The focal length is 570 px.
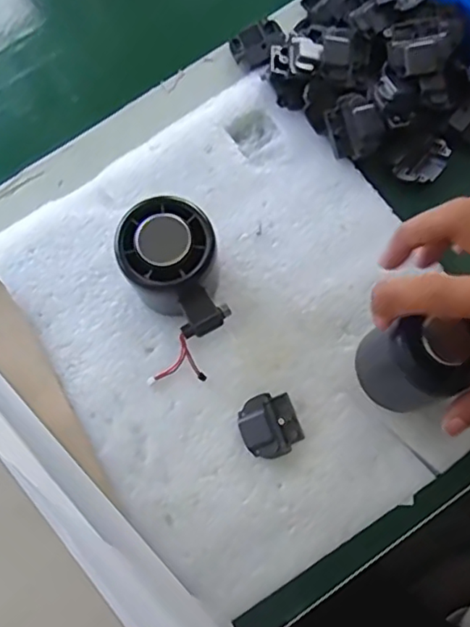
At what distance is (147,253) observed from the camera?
12.49 inches

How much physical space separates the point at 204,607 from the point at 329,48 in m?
0.354

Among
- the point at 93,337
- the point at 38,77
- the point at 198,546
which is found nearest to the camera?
the point at 198,546

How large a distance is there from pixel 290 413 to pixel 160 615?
5.27 inches

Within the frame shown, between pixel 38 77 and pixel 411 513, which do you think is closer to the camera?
pixel 411 513

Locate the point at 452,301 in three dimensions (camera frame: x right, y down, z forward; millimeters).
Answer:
(104, -5, 270)

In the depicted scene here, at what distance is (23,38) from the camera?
0.440 meters

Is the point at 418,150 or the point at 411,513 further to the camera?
the point at 418,150

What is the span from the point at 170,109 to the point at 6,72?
12.4 cm

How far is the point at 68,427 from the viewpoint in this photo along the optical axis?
342mm

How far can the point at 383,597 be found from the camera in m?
0.414

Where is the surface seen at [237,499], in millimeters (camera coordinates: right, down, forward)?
(1, 111, 330)

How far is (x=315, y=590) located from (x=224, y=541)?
0.209 feet

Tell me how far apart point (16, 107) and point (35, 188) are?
0.066m

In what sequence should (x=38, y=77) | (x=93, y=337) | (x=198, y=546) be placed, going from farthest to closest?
(x=38, y=77), (x=93, y=337), (x=198, y=546)

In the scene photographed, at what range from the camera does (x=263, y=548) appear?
32.0cm

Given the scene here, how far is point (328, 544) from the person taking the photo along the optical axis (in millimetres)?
321

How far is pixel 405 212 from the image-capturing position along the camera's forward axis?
378mm

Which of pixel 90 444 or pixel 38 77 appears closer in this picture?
pixel 90 444

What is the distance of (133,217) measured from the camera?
12.80 inches

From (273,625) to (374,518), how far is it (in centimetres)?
8.6

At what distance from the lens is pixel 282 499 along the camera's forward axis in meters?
0.328

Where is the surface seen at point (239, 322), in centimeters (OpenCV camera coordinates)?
(0.3, 0.6, 35.9)
